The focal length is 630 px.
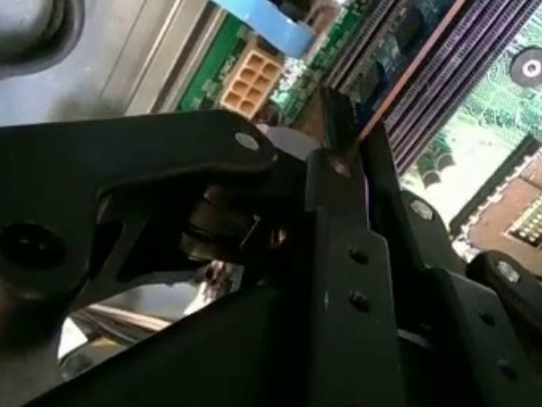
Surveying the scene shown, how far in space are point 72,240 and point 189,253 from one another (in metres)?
0.039

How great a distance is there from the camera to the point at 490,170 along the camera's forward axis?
0.191m

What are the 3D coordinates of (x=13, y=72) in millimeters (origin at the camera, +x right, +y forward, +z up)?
(-75, 185, 38)

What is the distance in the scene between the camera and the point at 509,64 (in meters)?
0.169

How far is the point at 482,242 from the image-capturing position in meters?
0.206

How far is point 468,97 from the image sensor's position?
0.578 ft

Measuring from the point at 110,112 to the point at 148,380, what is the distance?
0.146m

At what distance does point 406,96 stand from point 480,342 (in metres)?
0.100

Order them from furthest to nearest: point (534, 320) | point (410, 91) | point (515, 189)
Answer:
point (515, 189), point (410, 91), point (534, 320)

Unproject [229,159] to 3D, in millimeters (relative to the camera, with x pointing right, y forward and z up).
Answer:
(-7, 105, 7)

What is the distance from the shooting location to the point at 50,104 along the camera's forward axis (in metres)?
0.201

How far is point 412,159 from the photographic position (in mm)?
184

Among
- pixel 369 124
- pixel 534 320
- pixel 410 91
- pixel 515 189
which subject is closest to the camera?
pixel 534 320

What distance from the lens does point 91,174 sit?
3.34 inches

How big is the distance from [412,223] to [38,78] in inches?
5.20

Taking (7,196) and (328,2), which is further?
(328,2)

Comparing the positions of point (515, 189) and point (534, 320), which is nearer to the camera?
point (534, 320)

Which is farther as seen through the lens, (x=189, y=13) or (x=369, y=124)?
(x=189, y=13)

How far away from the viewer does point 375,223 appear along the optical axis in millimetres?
121

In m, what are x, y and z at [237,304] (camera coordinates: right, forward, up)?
(-0.004, 0.085, -0.013)

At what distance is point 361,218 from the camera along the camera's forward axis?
10.6 centimetres

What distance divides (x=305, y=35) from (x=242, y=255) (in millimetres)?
61

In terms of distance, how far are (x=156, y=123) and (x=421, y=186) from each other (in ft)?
0.375
